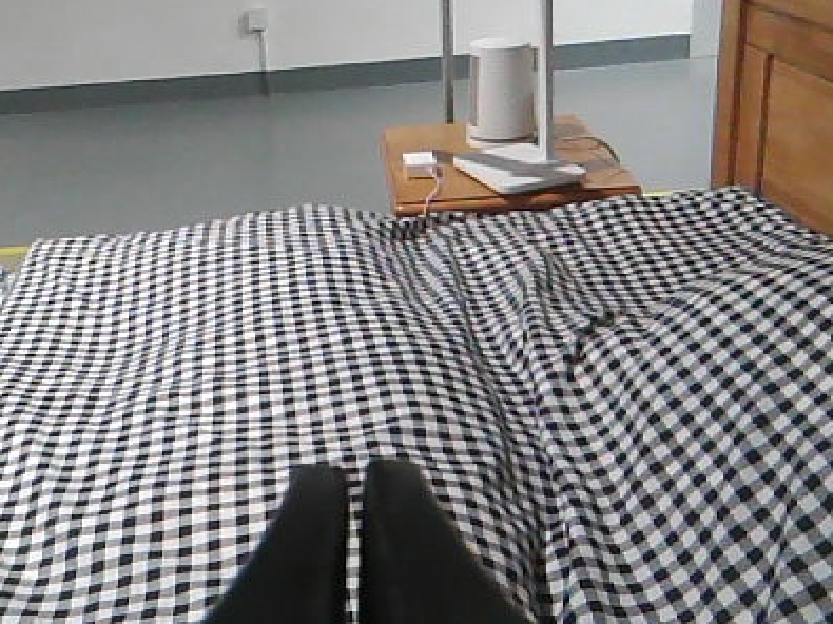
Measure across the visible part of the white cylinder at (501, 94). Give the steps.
Physical span ≈ 18.5 cm
Opposite edges: (501, 39), (501, 142)
Apparent span = 142 - 39 = 103 px
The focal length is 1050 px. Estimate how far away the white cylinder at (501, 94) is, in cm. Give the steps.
Distance from the camera = focal length · physical span / apparent span = 1050 · 18.5 / 103 = 188.6 cm
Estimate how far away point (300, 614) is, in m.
0.084
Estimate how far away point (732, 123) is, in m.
1.515
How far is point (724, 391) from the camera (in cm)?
82.3
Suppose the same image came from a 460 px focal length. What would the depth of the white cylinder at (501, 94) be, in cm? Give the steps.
Distance from the camera = focal length · physical span / apparent span = 460 · 18.5 / 103 = 82.6 cm
